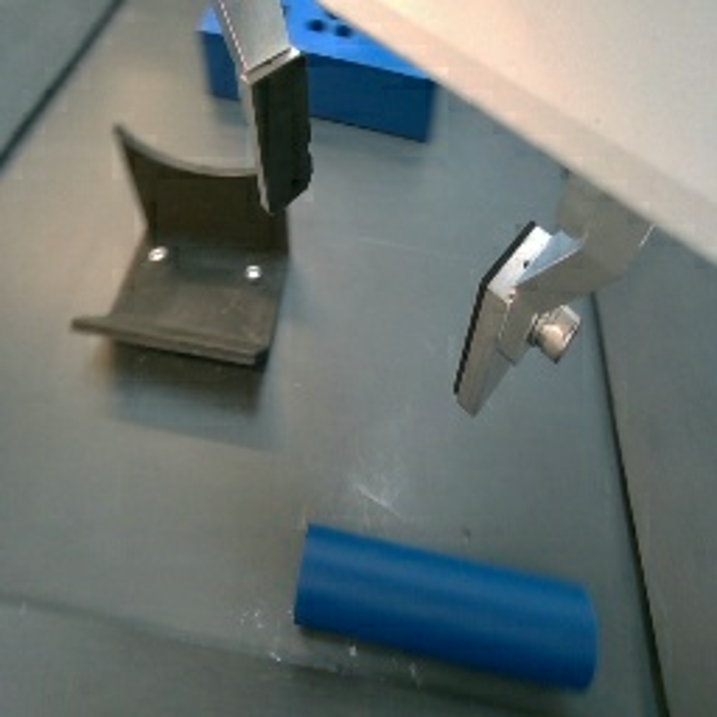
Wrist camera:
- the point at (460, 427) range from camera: 11.9 inches.
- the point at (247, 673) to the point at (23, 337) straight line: 9.6 inches.
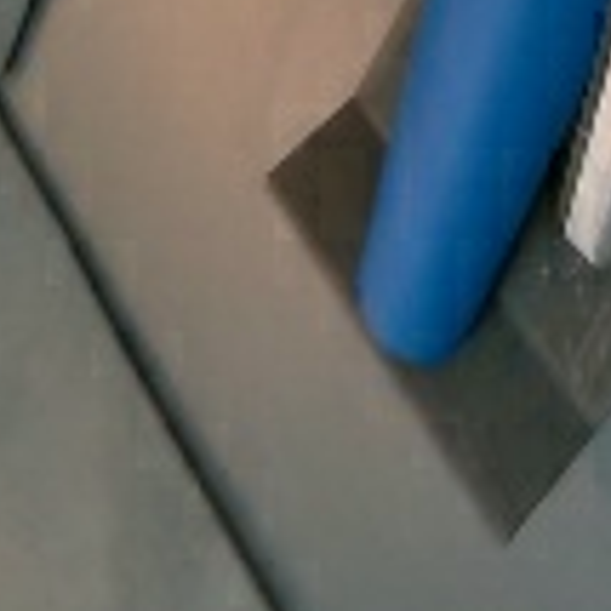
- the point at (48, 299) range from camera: 16.5 inches.
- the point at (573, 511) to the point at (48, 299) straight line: 9.6 inches.
